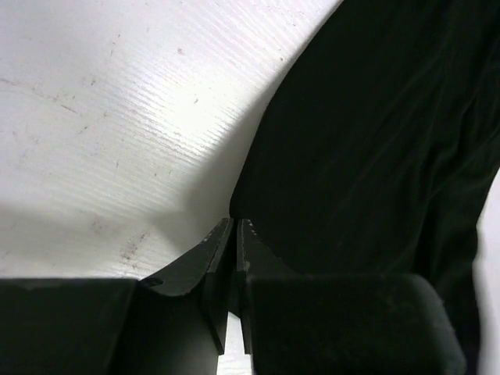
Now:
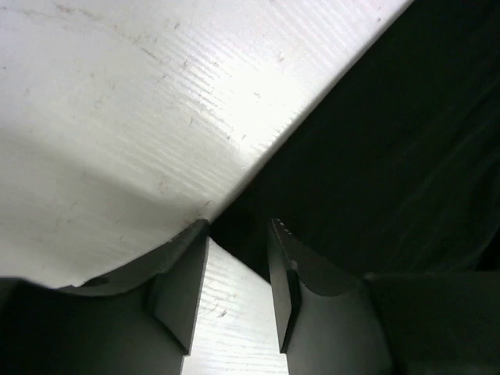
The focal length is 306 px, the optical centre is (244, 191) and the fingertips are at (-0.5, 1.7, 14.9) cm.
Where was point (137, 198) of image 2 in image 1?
[71, 240]
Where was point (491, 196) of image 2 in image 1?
[412, 197]
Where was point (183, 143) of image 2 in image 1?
[112, 184]
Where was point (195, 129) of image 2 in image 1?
[122, 170]
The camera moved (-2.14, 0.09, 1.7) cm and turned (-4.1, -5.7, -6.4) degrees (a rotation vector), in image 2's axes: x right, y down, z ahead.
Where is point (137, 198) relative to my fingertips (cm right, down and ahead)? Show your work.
In image 1: (71, 240)
Lens distortion: small
Without the rotation = (71, 240) rotated by (4.1, 5.7, 6.4) degrees = (107, 199)
Shift in x = 107 - 137 = -30 px
Pixels from centre = 107 - 244 = -137 px
Depth = (focal length · move right - pixels from centre · move ahead) / shift = (306 · (-2.14) - (-137) · 1.7) / (-30) = (-654.84 - (-232.9)) / (-30) = -421.94 / (-30) = 14.1 cm
Right of the camera = (x - centre x) · depth / focal length = (137 - 244) · 14.1 / 306 = -4.9 cm
Down from the camera = (y - centre y) · depth / focal length = (198 - 191) · 14.1 / 306 = 0.3 cm
Offset = (right, down, depth) - fingertips = (-4.9, 0.3, 14.1) - (-0.5, 1.7, 14.9) = (-4.4, -1.4, -0.8) cm
Between the fingers? maybe
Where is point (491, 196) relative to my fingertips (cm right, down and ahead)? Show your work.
In image 1: (412, 197)
Lens distortion: small
Without the rotation = (412, 197) rotated by (4.1, 5.7, 6.4) degrees = (453, 196)
Shift in x = 453 - 491 = -38 px
Pixels from centre = 453 - 244 = 209 px
Depth = (focal length · move right - pixels from centre · move ahead) / shift = (306 · (-2.14) - 209 · 1.7) / (-38) = (-654.84 - 355.3) / (-38) = -1010.14 / (-38) = 26.6 cm
Right of the camera ≈ 21.8 cm
Down from the camera ≈ 0.4 cm
Offset = (right, down, depth) - fingertips = (21.8, 0.4, 26.6) - (-0.5, 1.7, 14.9) = (22.3, -1.3, 11.7) cm
Between the fingers? no
